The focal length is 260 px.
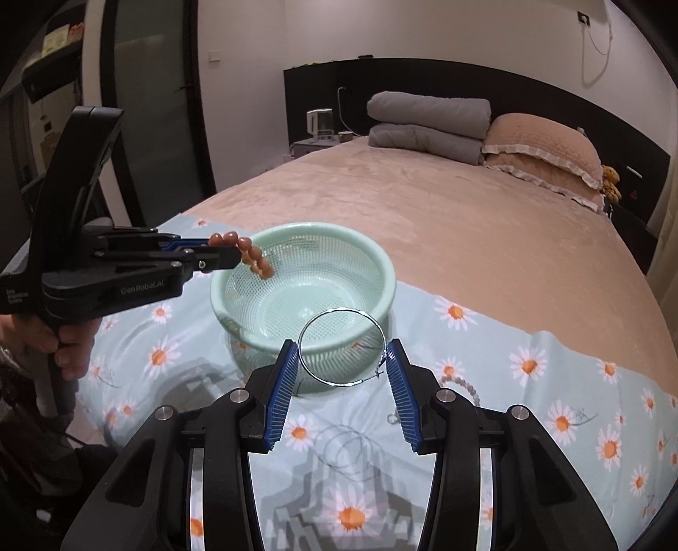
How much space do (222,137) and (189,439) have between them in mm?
2032

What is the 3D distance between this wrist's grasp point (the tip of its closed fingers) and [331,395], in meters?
0.154

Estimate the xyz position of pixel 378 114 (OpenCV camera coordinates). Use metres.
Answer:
(0.211, -0.879, 1.153)

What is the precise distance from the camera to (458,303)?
348 millimetres

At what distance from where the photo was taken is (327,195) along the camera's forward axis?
2.222ft

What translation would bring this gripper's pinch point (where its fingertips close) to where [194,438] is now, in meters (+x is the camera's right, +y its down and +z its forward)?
(-0.045, 0.011, -0.069)

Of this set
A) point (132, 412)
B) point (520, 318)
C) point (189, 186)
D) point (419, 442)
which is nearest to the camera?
point (419, 442)

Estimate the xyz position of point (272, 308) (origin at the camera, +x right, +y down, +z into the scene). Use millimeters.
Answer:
(-90, 37, 346)

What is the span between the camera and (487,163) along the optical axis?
1032mm

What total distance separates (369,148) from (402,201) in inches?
28.12

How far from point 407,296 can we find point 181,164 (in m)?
1.764

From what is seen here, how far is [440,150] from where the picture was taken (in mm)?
1089

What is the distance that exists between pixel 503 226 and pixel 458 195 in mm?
198

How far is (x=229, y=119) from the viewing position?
1.530m

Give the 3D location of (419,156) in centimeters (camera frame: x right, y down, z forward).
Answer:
(38.4, -59.3, 108.8)

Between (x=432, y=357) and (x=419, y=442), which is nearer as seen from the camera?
(x=419, y=442)

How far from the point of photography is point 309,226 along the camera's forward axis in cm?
36.5

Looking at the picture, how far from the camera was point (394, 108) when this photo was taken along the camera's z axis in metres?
1.084

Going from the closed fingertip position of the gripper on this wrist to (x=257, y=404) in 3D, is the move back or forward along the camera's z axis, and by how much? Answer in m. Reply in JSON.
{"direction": "back", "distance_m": 0.055}

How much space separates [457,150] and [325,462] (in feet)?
4.249

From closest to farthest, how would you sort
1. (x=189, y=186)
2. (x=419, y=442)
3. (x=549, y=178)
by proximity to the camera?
(x=419, y=442), (x=549, y=178), (x=189, y=186)

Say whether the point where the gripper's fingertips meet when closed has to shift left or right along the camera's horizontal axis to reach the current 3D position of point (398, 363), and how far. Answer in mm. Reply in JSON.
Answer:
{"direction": "right", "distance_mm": 23}

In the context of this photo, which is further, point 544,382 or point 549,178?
point 549,178

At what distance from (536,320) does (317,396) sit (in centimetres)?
33.7

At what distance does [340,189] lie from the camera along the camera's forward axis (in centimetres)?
71.0

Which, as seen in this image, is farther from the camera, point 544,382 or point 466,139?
point 466,139

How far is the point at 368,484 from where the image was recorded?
0.185 m
